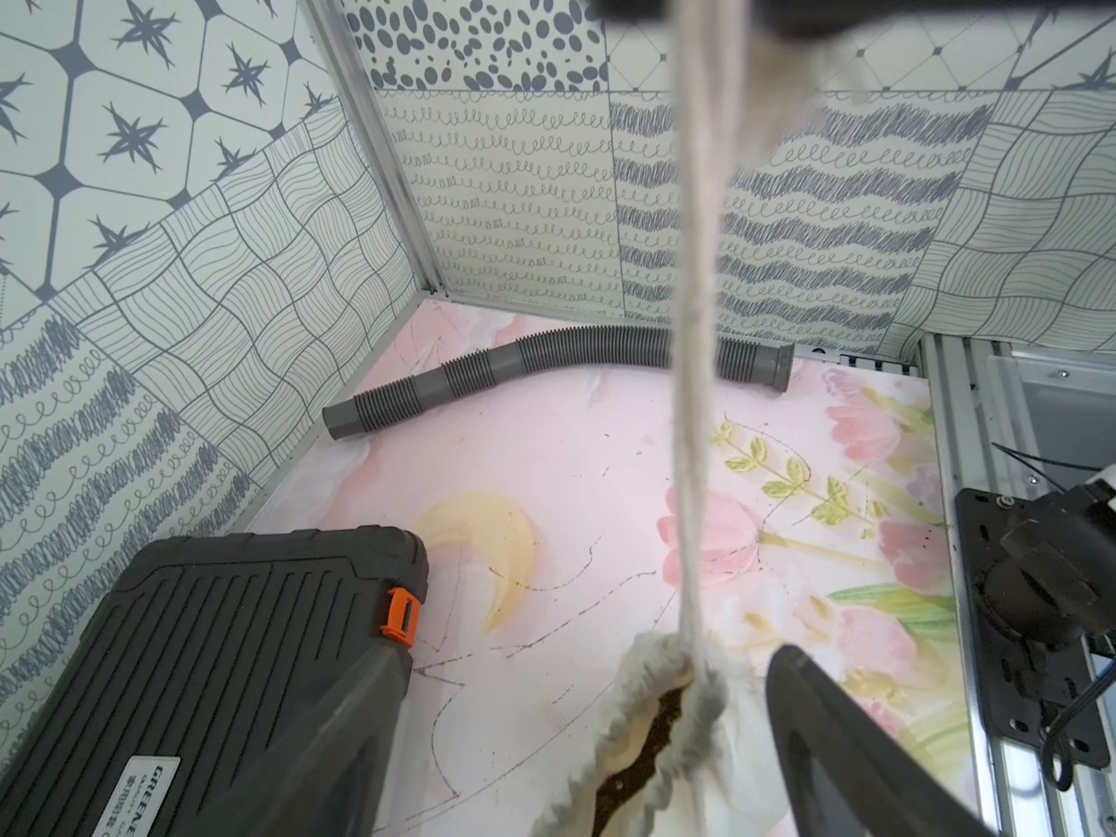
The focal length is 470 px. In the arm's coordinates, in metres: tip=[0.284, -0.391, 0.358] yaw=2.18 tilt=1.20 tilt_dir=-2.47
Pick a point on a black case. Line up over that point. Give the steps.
Black case: pixel (236, 667)
Where the gripper would land: (661, 803)
Offset right in the image ≈ -0.319 m
Offset up in the image ≈ 0.078 m
Image right, in the arm's axes = (cos(yaw), sin(yaw)) = (cos(2.18), sin(2.18)) = (-0.572, 0.820)
Image up, in the arm's axes = (-sin(yaw), cos(yaw)) = (-0.820, -0.572)
Move = offset right * image right + offset up * image up = -0.319 * (-0.572, 0.820) + 0.078 * (-0.820, -0.572) = (0.119, -0.306) m
Goal = tip + move = (0.284, -0.391) + (0.119, -0.306) = (0.403, -0.697) m
Distance to move = sqrt(0.119^2 + (-0.306)^2) = 0.328 m
Lined up already (within 0.02 m)? 0.328 >= 0.02, so no
